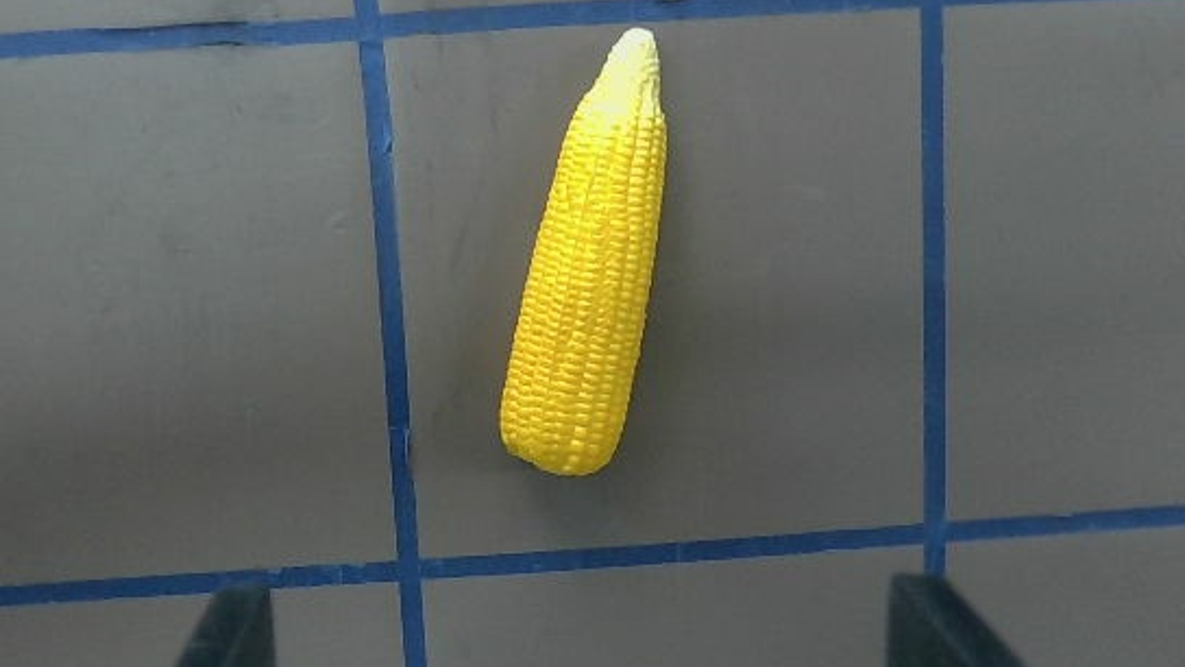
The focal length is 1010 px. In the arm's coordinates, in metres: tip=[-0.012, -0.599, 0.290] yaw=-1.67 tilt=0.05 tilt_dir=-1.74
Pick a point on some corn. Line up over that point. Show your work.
Corn: at (578, 341)
Going straight down, the gripper lands at: (492, 304)
Gap right in the picture ≈ 0.032 m
Gap up in the picture ≈ -0.007 m
Picture right, in the arm's axes = (cos(yaw), sin(yaw)) = (cos(-1.67), sin(-1.67)) = (-0.099, -0.995)
Picture up, in the arm's axes = (-sin(yaw), cos(yaw)) = (0.995, -0.099)
Move = gap right · picture right + gap up · picture up = 0.032 · (-0.099, -0.995) + (-0.007) · (0.995, -0.099) = (-0.010, -0.031) m
Goal = tip + move = (-0.012, -0.599) + (-0.010, -0.031) = (-0.022, -0.630) m
Length of the move = √((-0.010)² + (-0.031)²) = 0.033 m
Lined up already (within 0.02 m)? 0.033 ≥ 0.02, so no
